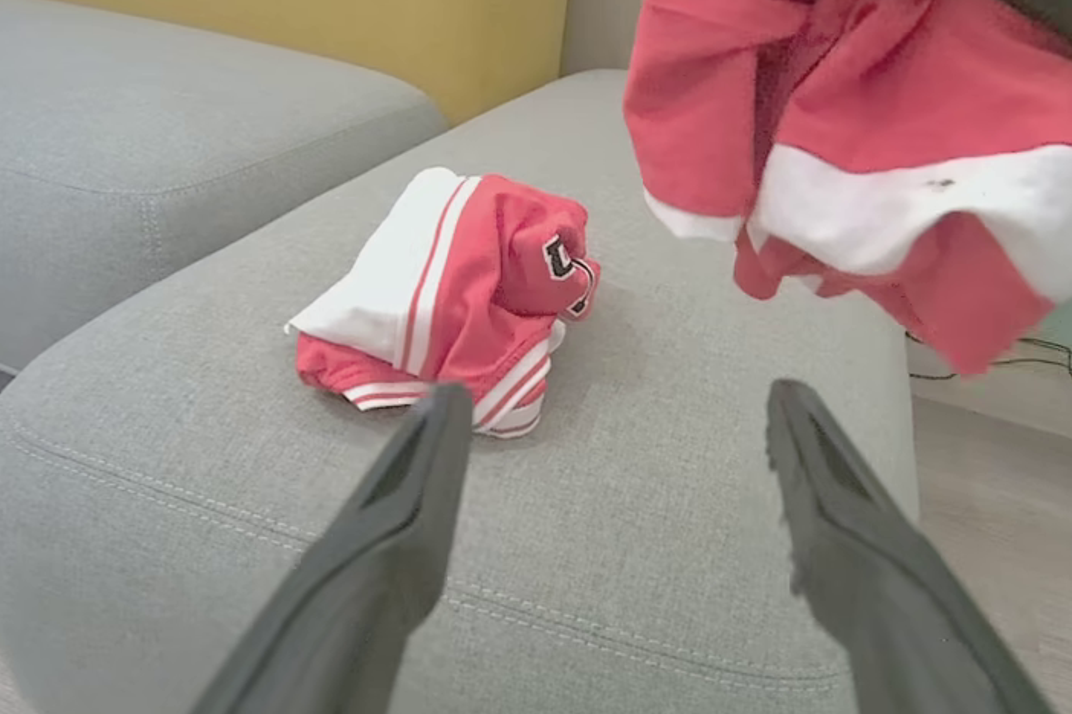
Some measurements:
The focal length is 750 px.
<question>I need the width of the red jersey. In inches, please. Answer in JSON.</question>
<answer>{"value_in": 4.8}</answer>
<question>I'm wondering how far the red white-trimmed shorts is from the grey-green seat. In inches, please. Answer in JSON.</question>
<answer>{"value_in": 10.0}</answer>
<question>Find the distance between the grey-green seat and the camera. In inches, please. Answer in JSON.</question>
<answer>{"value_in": 13.8}</answer>
<question>What's the camera's distance to the red jersey, in inches? Answer in JSON.</question>
<answer>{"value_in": 14.9}</answer>
